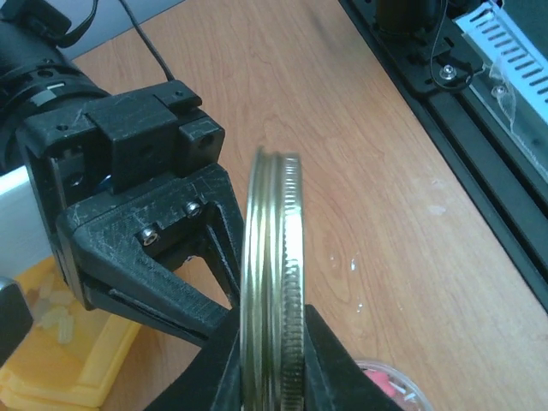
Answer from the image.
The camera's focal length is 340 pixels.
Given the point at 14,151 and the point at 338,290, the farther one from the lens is the point at 338,290.
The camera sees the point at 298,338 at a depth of 6.6 cm.
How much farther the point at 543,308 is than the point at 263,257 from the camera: 17.4 cm.
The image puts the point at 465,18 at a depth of 36.0 cm.
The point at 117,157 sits 11.3 cm from the camera.
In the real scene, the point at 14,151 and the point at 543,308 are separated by 34.4 cm, point to point.
